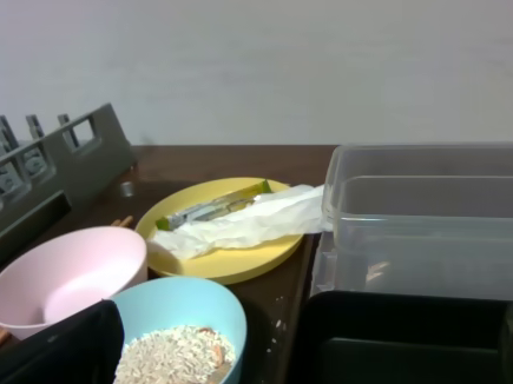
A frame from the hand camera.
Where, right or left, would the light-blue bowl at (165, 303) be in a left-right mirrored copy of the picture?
right
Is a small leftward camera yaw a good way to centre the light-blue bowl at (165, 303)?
yes
